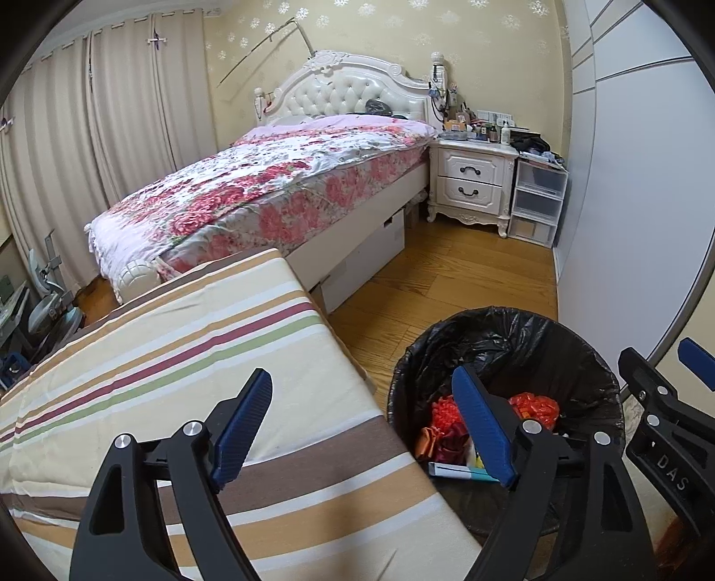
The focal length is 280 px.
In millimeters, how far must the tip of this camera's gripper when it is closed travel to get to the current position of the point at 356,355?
885

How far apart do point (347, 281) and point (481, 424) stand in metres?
1.11

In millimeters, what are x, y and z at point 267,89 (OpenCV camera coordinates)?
(-957, -2140, 2046)

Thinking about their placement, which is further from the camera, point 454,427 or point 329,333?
point 454,427

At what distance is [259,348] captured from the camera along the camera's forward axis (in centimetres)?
21.1

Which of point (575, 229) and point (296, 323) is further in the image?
point (575, 229)

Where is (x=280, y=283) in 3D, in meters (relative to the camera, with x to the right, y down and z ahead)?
(-0.083, -0.017, 0.273)

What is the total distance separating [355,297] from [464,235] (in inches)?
33.22

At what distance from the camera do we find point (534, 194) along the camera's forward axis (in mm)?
1315

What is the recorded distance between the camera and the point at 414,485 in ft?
0.41

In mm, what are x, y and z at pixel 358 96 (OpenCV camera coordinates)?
(-22, -1575, 1691)

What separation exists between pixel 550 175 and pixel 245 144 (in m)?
2.24

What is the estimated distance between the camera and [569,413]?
25.9cm

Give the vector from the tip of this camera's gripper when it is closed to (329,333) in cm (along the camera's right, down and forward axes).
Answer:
(-2.5, -0.8, 9.0)

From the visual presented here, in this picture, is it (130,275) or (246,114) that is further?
(246,114)

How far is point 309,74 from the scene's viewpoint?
174.7 cm

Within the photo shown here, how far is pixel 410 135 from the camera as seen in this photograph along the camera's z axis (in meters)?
1.21

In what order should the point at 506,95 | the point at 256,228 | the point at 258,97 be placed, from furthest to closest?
the point at 258,97, the point at 506,95, the point at 256,228

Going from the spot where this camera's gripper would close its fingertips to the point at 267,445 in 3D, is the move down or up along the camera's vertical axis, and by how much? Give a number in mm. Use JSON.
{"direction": "down", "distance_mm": 57}

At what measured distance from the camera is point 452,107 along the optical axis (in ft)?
4.87

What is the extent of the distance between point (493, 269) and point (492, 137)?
0.89 meters

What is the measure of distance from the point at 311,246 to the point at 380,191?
467 mm

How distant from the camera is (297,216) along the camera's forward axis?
75.0cm

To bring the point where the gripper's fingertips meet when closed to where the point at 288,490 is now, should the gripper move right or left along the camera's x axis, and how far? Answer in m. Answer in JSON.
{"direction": "left", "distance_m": 0.042}

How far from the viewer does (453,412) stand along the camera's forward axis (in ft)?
0.87

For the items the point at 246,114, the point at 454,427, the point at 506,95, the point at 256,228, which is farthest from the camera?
the point at 246,114

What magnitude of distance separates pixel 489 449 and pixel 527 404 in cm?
27.1
